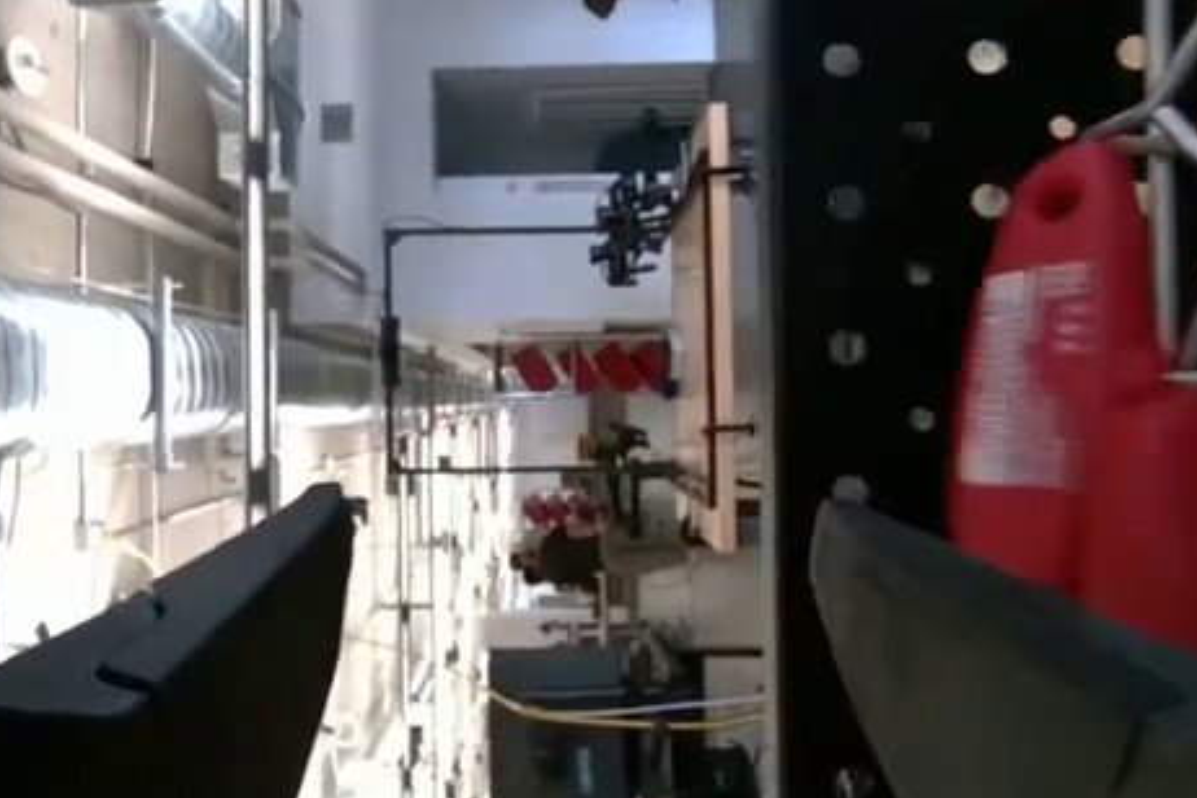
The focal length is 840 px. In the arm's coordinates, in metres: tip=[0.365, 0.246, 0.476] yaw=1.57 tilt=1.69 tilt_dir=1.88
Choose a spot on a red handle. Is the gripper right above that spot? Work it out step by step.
Red handle: pixel (1128, 537)
Spot straight below the gripper: (1129, 581)
Error right in the image ~ 0.005 m
Error up in the image ~ -0.003 m
Image right, in the arm's axes = (cos(yaw), sin(yaw)) = (cos(1.57), sin(1.57)) = (0.001, 1.000)
Image up, in the arm's axes = (-sin(yaw), cos(yaw)) = (-1.000, 0.001)
Move = error right * image right + error up * image up = 0.005 * (0.001, 1.000) + (-0.003) * (-1.000, 0.001) = (0.003, 0.005) m
New position = tip + move = (0.365, 0.246) + (0.003, 0.005) = (0.368, 0.251) m
Length of the move = sqrt(0.003**2 + 0.005**2) = 0.006 m
Lined up (within 0.02 m)? 0.006 < 0.02, so yes
